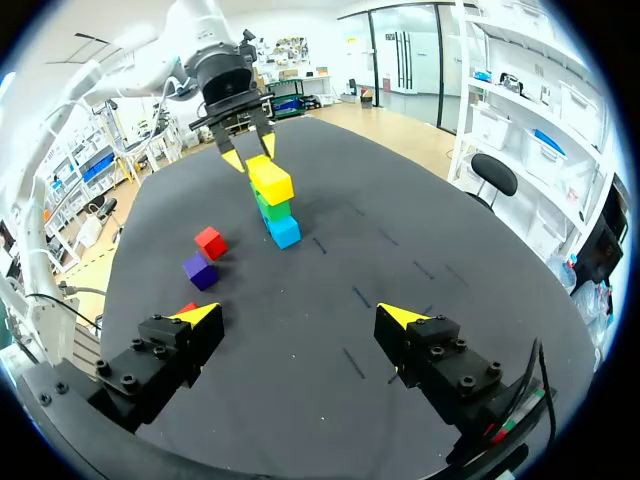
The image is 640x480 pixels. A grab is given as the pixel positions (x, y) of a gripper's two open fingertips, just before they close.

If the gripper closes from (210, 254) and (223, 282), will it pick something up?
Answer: No

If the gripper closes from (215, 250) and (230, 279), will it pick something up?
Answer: No

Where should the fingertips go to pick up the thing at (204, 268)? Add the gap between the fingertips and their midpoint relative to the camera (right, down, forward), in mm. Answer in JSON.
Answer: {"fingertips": [[188, 286], [218, 263]], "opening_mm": 52, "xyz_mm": [-133, 55, 247]}

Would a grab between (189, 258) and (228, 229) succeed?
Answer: Yes

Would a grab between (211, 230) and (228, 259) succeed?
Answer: Yes

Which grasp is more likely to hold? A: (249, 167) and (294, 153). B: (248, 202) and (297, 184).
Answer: B

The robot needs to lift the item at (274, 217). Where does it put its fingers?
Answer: [[240, 196], [296, 180]]

